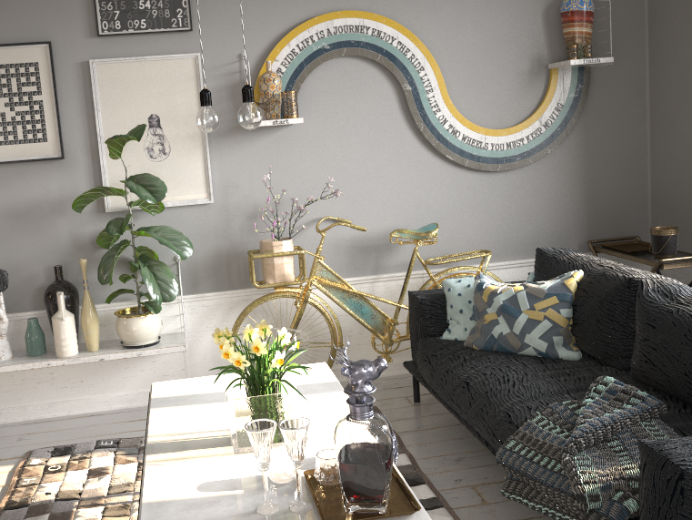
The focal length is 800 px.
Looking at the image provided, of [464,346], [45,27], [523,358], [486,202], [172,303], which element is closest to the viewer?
[523,358]

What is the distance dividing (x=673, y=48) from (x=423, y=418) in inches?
97.2

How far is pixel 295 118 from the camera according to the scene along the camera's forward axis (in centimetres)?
414

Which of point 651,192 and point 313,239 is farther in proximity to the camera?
point 651,192

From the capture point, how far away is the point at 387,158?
454 centimetres

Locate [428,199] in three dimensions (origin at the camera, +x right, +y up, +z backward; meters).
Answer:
(0.47, 0.34, -4.63)

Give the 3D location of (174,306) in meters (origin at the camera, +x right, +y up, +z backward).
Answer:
(-0.95, -0.26, -4.41)

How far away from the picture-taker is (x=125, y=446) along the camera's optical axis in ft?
12.6

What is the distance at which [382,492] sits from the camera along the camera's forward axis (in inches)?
78.0

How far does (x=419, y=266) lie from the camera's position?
15.3ft

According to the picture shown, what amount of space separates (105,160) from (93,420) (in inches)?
54.6

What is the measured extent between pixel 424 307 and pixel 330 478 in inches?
77.4

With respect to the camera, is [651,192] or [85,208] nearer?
[85,208]

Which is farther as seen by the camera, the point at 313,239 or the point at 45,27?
the point at 313,239

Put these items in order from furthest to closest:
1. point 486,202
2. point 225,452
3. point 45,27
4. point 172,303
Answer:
point 486,202 > point 172,303 > point 45,27 > point 225,452

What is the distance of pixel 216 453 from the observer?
2438 millimetres

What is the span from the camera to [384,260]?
463cm

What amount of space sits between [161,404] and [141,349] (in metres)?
1.29

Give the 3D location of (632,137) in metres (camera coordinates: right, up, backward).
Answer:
(1.68, 0.73, -4.83)

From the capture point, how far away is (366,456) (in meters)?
1.96

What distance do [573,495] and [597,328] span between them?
1.15 meters

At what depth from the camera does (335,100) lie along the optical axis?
174 inches

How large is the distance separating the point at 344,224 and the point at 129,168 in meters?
1.19
